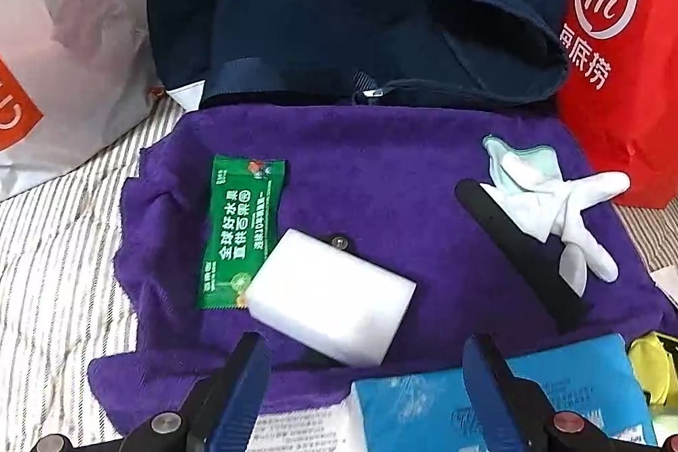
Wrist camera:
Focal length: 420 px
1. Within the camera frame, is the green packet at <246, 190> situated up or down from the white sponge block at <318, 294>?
up
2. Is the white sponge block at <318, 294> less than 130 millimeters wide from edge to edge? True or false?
true
